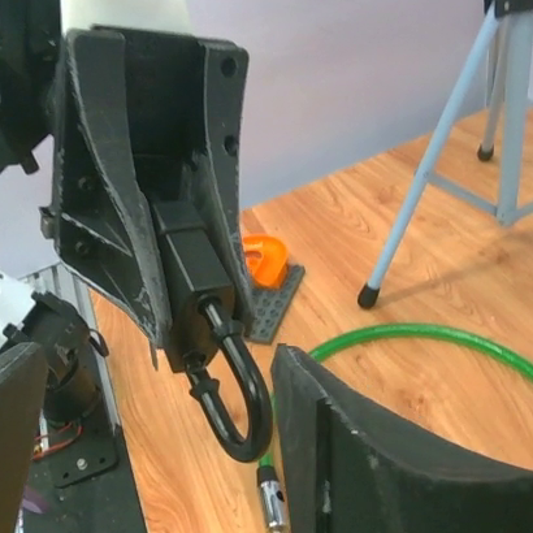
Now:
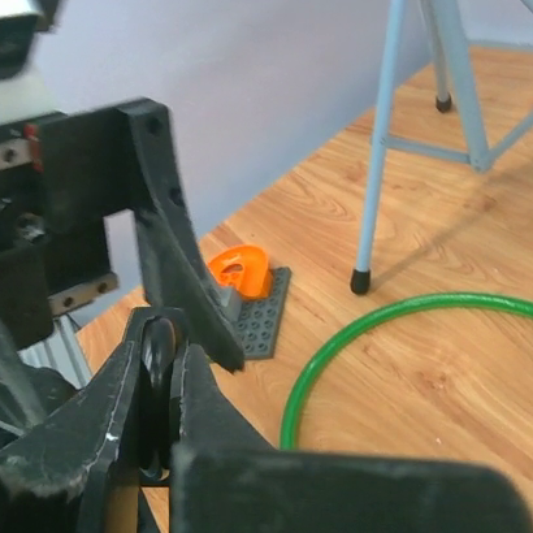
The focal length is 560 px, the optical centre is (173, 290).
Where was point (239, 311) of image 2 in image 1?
[249, 295]
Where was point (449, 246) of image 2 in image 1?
[456, 285]
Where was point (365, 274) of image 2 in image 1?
[374, 291]
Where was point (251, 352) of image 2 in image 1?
[252, 335]
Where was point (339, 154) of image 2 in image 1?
[376, 174]
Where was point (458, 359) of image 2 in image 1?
[438, 387]
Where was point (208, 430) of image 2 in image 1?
on the gripper
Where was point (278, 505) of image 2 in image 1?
on the gripper
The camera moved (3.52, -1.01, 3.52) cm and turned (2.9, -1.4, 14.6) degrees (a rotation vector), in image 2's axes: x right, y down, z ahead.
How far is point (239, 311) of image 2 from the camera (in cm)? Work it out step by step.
In image 1: (249, 295)
Lens distortion: small
With the camera's turn undone = (249, 295) rotated by (-2.9, 1.4, -14.6) degrees = (265, 302)
Parallax in x = 265 - 239 = 26 px
Pixels from centre = 265 - 173 = 92 px
Depth = (focal length * move right - pixels from centre * move ahead) / parallax = (560 * 3.52 - 92 * 3.52) / 26 = (1971.2 - 323.84) / 26 = 1647.36 / 26 = 63.4 cm
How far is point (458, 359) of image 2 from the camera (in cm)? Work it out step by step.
In image 1: (438, 387)
Lens distortion: small
With the camera's turn undone = (438, 387) rotated by (-2.9, 1.4, -14.6) degrees = (477, 344)
Parallax in x = 477 - 458 = 19 px
Pixels from centre = 477 - 173 = 304 px
Depth = (focal length * move right - pixels from centre * move ahead) / parallax = (560 * 3.52 - 304 * 3.52) / 19 = (1971.2 - 1070.08) / 19 = 901.12 / 19 = 47.4 cm
